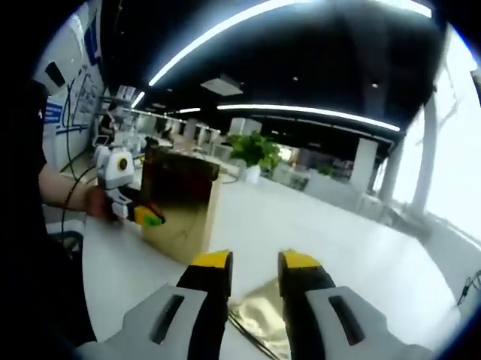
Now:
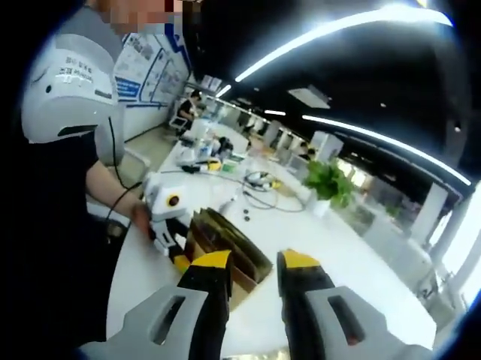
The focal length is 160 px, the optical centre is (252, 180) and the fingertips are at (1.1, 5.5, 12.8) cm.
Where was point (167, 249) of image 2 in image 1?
[126, 206]
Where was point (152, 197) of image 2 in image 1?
[104, 167]
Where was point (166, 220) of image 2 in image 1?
[118, 188]
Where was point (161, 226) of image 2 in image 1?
[115, 192]
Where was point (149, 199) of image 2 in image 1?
[101, 170]
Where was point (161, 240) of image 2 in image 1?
[118, 201]
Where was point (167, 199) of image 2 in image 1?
[118, 161]
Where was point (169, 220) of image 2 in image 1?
[121, 188]
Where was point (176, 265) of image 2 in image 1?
[137, 217]
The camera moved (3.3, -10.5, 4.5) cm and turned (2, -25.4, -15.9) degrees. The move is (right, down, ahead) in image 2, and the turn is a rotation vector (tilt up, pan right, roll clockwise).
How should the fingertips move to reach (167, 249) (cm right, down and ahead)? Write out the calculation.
Match in image 1: (126, 206)
Lens distortion: too large to triangulate
Depth by eye: about 21.5 cm
Right of the camera: about -13.8 cm
Down from the camera: about 11.3 cm
From the fingertips = (right, down, depth) - fingertips = (-13.8, 11.3, 21.5) - (1.1, 5.5, 12.8) = (-14.9, 5.8, 8.7) cm
Is that point where the fingertips would close? no
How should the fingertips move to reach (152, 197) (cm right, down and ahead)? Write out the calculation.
Match in image 1: (104, 167)
Lens distortion: too large to triangulate
Depth by eye: about 24.2 cm
Right of the camera: about -17.7 cm
Down from the camera: about 3.1 cm
From the fingertips = (right, down, depth) - fingertips = (-17.7, 3.1, 24.2) - (1.1, 5.5, 12.8) = (-18.8, -2.4, 11.4) cm
Is that point where the fingertips would close? no
